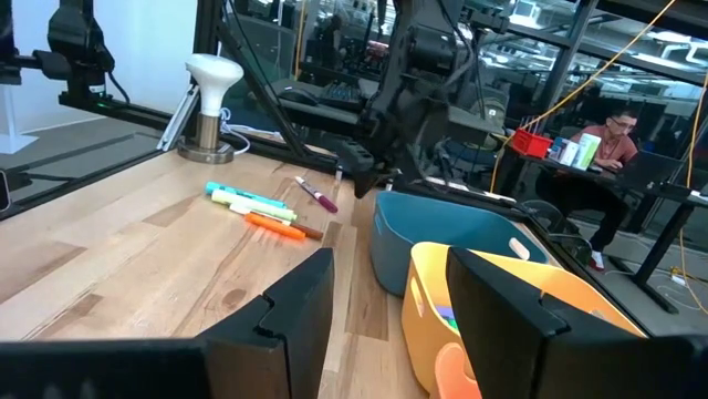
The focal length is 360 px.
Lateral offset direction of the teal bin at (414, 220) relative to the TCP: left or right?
right

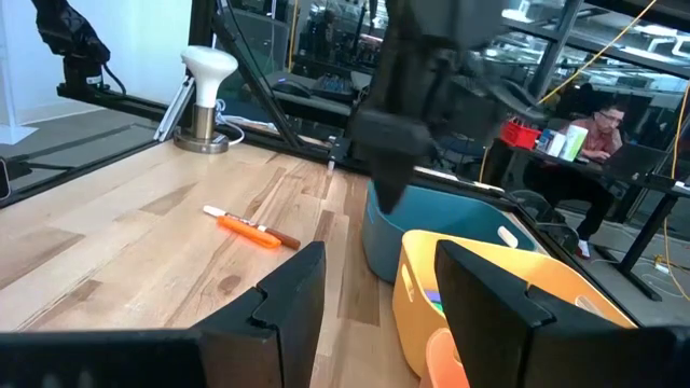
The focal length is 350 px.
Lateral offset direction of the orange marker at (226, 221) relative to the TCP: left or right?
left

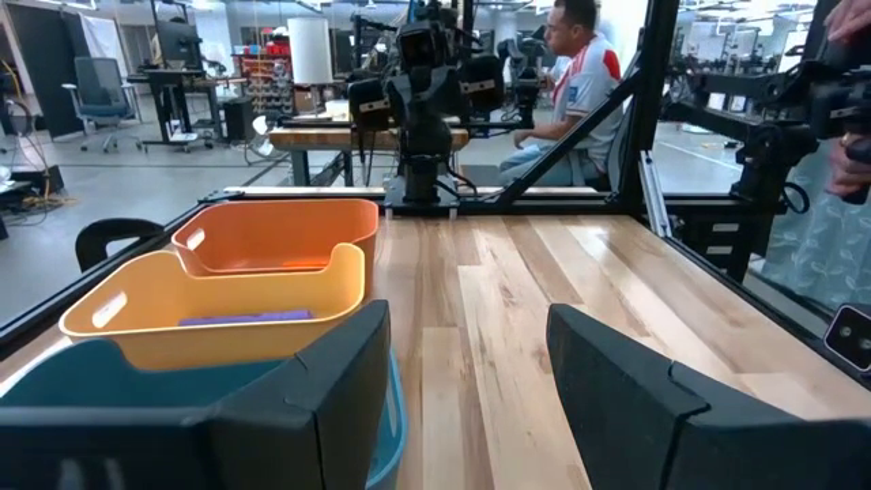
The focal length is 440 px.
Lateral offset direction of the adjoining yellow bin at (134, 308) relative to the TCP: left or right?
left

